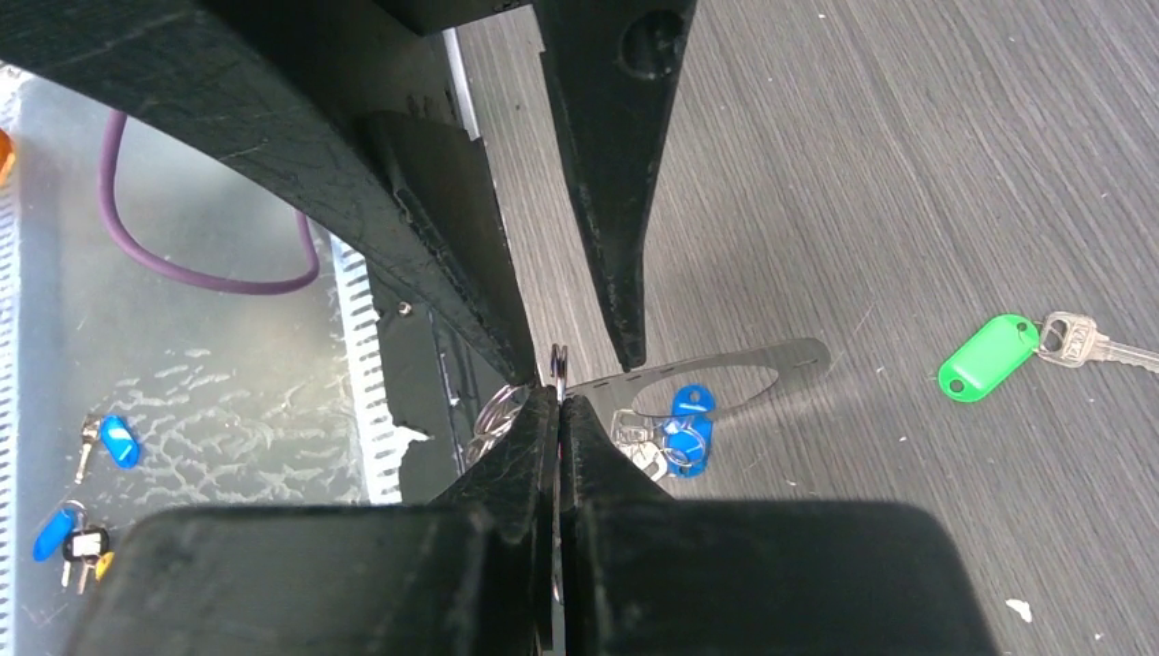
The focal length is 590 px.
**Is the green key near (x=999, y=347)'s pixel column index in the image lower than the blue key near (x=118, y=440)'s?**
no

**From the viewpoint of someone facing the lens, which side is the blue key near (x=118, y=440) on when compared to the green key near (x=999, y=347), left or right?**
right

